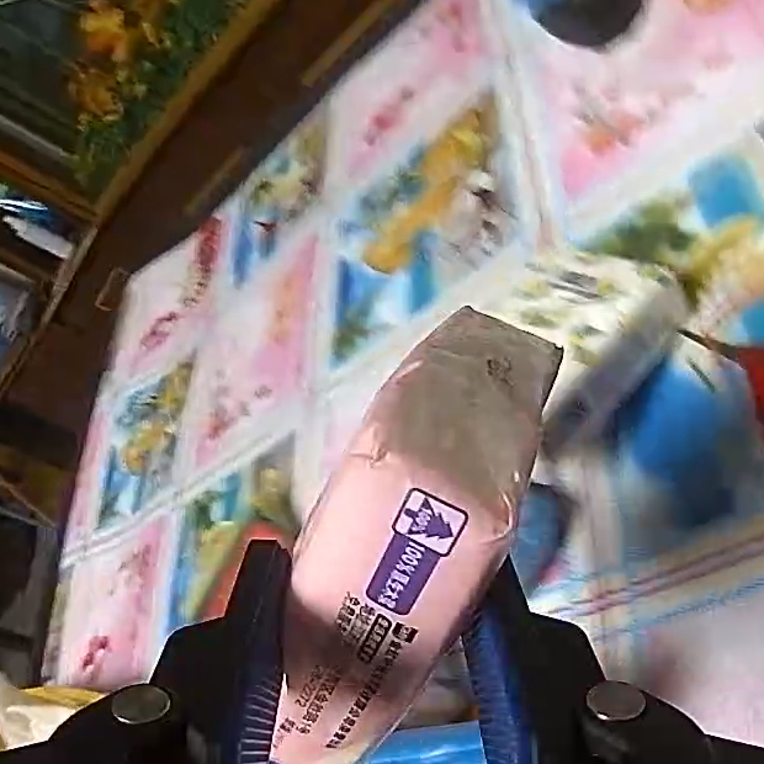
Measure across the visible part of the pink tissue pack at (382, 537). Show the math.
True span ≈ 2.5 cm
Endpoints: (318, 502), (482, 591)
Span in pixels = √((482 − 318)² + (591 − 502)²) = 187 px
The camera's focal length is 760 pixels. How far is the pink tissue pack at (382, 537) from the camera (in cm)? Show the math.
Depth = focal length × true span / span in pixels = 760 × 2.5 / 187 = 10.2 cm
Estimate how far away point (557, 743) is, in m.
0.073
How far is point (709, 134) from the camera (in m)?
0.232
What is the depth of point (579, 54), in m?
0.314
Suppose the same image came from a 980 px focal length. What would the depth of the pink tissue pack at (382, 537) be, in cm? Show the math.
Depth = focal length × true span / span in pixels = 980 × 2.5 / 187 = 13.1 cm
